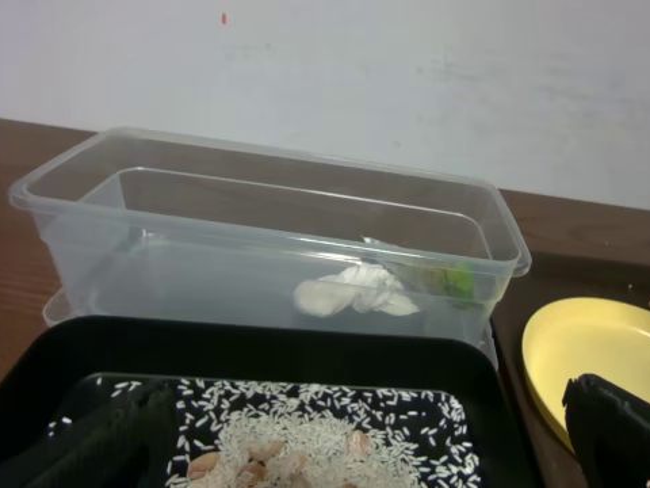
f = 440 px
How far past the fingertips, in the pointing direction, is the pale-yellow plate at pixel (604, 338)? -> 22.0 centimeters
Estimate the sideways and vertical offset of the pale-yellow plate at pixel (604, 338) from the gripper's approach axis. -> right by 19.4 centimeters, down by 15.5 centimeters
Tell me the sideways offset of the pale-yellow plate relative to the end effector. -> right by 19.4 centimeters
